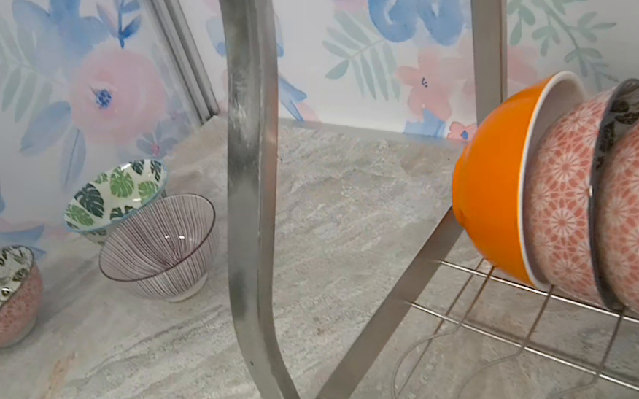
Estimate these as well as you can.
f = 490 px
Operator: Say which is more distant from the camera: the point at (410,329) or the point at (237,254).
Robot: point at (410,329)
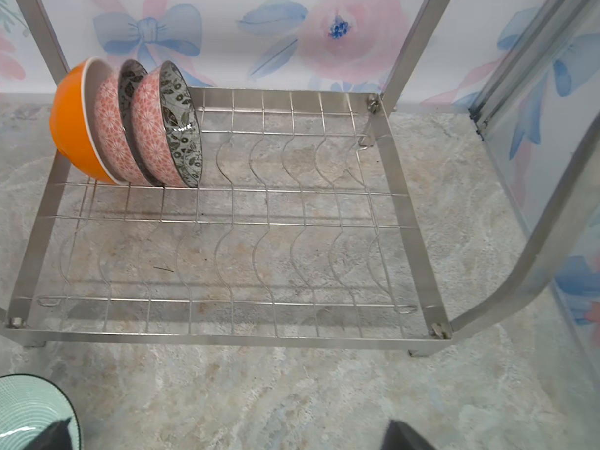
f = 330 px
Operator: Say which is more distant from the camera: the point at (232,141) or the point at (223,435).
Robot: point at (232,141)
